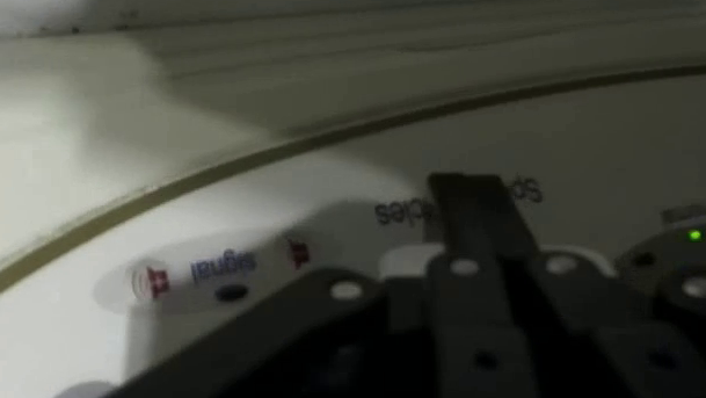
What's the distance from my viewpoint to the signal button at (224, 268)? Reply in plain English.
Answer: Measured from the camera, the signal button at (224, 268) is 16.7 centimeters away.
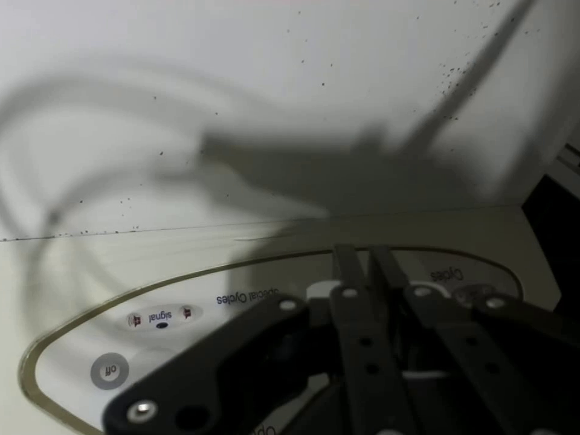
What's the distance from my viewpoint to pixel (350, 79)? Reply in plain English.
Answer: Measured from the camera, pixel (350, 79) is 26.0 centimeters away.
